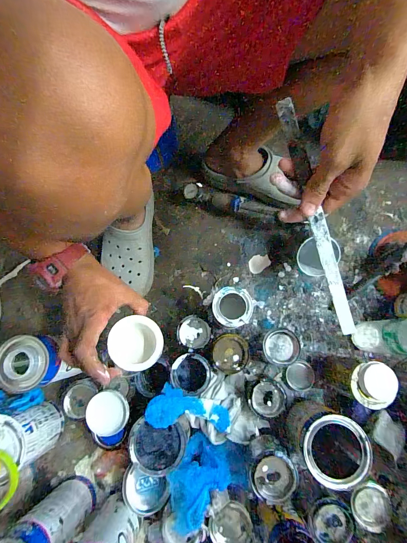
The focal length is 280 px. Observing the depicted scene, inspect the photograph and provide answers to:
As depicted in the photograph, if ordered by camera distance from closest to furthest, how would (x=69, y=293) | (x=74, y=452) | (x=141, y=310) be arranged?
(x=69, y=293), (x=141, y=310), (x=74, y=452)

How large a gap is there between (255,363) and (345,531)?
28.9cm

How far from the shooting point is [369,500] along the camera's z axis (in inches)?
18.98

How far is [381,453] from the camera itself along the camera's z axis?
50.1cm

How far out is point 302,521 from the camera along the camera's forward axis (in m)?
0.452

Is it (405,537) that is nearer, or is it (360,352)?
(405,537)

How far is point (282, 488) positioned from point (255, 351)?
0.242 meters

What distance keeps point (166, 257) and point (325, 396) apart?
0.456 metres

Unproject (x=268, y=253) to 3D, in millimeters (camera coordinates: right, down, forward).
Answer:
(155, -42, 659)

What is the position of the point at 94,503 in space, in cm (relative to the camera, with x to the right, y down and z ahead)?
(-21.1, 44.9, 53.9)

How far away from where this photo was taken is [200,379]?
0.547 m

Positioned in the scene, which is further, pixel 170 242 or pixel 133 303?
pixel 170 242

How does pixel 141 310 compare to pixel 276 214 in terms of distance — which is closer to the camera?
pixel 141 310

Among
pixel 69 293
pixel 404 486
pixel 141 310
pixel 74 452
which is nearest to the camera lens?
pixel 69 293

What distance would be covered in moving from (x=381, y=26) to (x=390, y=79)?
46 millimetres

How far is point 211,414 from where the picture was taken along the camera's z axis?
509 millimetres

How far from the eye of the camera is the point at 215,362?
54.2cm

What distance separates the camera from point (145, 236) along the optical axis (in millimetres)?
607

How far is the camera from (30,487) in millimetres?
537

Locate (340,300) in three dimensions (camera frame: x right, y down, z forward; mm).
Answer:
(169, 36, 343)

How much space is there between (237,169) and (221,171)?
3.9 cm

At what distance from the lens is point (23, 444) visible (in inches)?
18.16

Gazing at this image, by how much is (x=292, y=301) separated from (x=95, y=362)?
45.4cm
